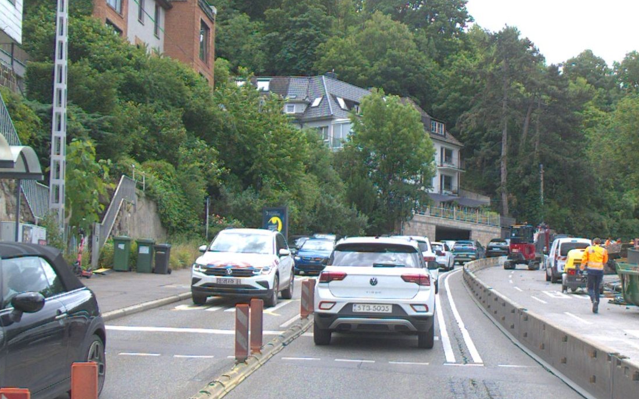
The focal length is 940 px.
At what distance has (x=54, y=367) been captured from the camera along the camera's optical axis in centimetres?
779

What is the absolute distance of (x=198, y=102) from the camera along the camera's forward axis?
47.3 meters

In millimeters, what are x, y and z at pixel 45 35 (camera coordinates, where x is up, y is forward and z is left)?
(7082, 43956, 12406)

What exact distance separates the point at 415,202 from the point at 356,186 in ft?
32.7

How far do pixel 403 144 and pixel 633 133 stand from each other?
34.2 metres

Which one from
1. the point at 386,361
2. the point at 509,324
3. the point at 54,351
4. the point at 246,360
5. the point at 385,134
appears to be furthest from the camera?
the point at 385,134

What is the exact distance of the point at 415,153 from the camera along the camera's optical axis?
75029mm

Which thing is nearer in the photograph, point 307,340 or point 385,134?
point 307,340

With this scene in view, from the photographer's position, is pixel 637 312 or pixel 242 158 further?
pixel 242 158

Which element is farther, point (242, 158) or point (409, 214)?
point (409, 214)

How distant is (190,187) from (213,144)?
5.69 m

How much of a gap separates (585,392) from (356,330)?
3824 mm

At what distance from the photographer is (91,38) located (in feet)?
146

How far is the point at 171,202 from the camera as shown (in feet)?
132

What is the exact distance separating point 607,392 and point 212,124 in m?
39.6

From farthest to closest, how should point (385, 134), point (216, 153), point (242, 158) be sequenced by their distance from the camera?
point (385, 134), point (242, 158), point (216, 153)

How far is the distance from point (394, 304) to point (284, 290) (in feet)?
31.0

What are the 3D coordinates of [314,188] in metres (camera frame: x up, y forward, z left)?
(0.66, 58.58, 0.29)

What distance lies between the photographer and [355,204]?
6763cm

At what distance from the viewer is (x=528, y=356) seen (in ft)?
41.8

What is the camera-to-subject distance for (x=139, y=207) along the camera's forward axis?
3634cm

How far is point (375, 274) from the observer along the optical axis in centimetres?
1266

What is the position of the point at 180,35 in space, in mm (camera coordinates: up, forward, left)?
(10098, 61683, 8909)
